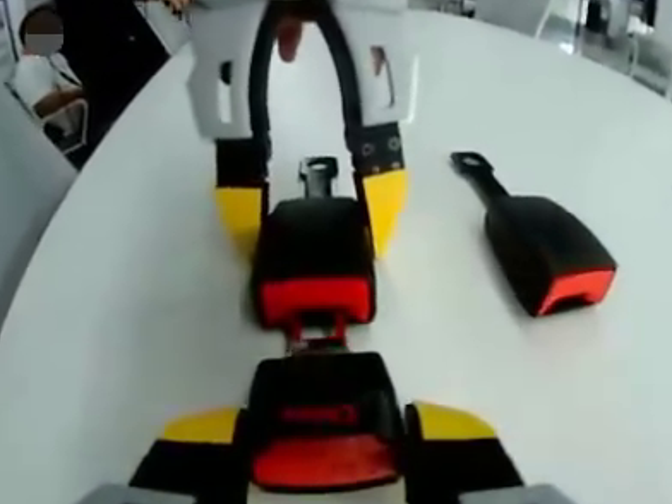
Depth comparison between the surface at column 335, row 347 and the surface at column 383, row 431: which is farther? The surface at column 335, row 347, I'd say.
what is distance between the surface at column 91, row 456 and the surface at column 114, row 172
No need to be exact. Straight line: 10 in.
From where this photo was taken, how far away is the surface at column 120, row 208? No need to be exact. Estimated at 9 in.
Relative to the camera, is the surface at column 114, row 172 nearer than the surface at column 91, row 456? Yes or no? No
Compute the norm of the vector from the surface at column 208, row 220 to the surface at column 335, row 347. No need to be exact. I'd say 5 in.
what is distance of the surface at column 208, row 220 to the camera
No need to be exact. Close to 8 in.
